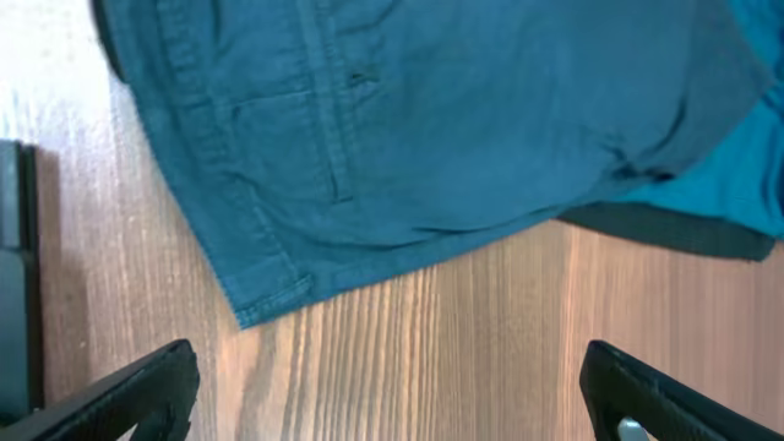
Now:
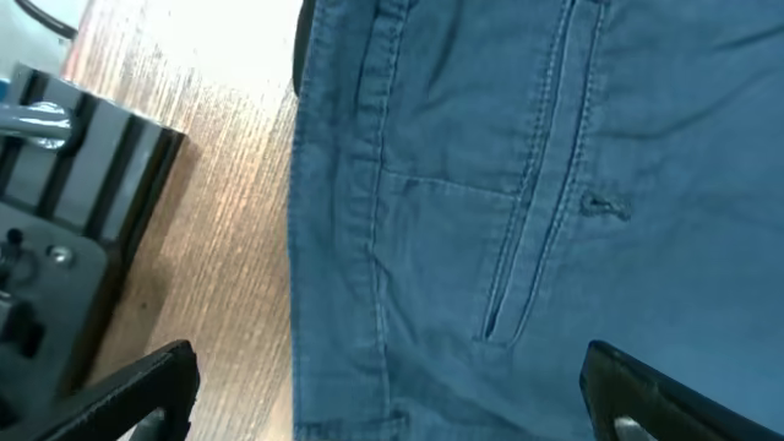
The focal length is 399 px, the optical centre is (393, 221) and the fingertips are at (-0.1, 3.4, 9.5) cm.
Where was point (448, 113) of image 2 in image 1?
[238, 51]
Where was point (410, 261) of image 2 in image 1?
[262, 165]
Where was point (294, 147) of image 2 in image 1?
[139, 116]
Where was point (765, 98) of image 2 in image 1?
out of view
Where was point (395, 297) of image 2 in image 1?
[264, 196]
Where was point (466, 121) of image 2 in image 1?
[251, 53]
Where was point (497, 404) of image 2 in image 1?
[366, 238]
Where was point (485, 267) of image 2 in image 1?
[310, 147]
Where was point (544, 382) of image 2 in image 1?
[388, 208]
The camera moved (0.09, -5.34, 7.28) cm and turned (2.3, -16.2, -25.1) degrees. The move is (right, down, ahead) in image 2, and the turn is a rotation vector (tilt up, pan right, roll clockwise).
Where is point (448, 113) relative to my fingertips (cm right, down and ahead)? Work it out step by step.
Same point in image 1: (238, 51)
Lens distortion: small
With the camera's turn undone = (238, 51) rotated by (-2.3, 16.2, 25.1) degrees = (433, 52)
Shift in y = 52 − 113 = -61 px
Pixels from centre = 52 − 221 = -169 px
Depth = (focal length × move down − pixels from centre × move ahead) / shift = (399 × (-5.34) − (-169) × 7.28) / (-61) = (-2130.66 − (-1230.32)) / (-61) = -900.34 / (-61) = 14.8 cm
Right of the camera = (x − centre x) × depth / focal length = (448 − 393) × 14.8 / 399 = 2.0 cm
Down from the camera = (y − centre y) × depth / focal length = (113 − 221) × 14.8 / 399 = -4.0 cm
Offset = (right, down, depth) − fingertips = (2.0, -4.0, 14.8) − (-0.1, 3.4, 9.5) = (2.1, -7.4, 5.3) cm
Would the fingertips close on that exact spot? no
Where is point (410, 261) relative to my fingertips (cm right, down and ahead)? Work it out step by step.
Same point in image 1: (262, 165)
Lens distortion: small
With the camera's turn undone = (262, 165) rotated by (-2.3, 16.2, 25.1) degrees = (407, 159)
Shift in y = 159 − 261 = -102 px
Pixels from centre = 159 − 221 = -62 px
Depth = (focal length × move down − pixels from centre × move ahead) / shift = (399 × (-5.34) − (-62) × 7.28) / (-102) = (-2130.66 − (-451.36)) / (-102) = -1679.3 / (-102) = 16.5 cm
Right of the camera = (x − centre x) × depth / focal length = (410 − 393) × 16.5 / 399 = 0.7 cm
Down from the camera = (y − centre y) × depth / focal length = (261 − 221) × 16.5 / 399 = 1.7 cm
Offset = (right, down, depth) − fingertips = (0.7, 1.7, 16.5) − (-0.1, 3.4, 9.5) = (0.8, -1.7, 7.0) cm
Would the fingertips close on that exact spot? no
